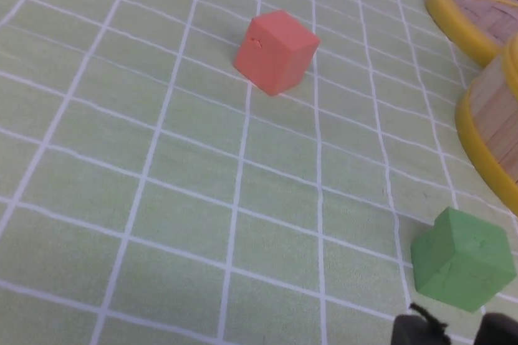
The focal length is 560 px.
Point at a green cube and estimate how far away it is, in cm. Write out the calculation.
Location: (463, 262)
Endpoints: (413, 241), (511, 280)
Size in pixels = √((511 - 413)² + (280 - 241)²) = 105 px
Actual size ≈ 5.3 cm
Distance = focal length · actual size / size in pixels = 560 · 5.3 / 105 = 28.3 cm
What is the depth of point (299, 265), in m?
0.275
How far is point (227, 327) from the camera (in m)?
0.235
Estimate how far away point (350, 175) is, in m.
0.342
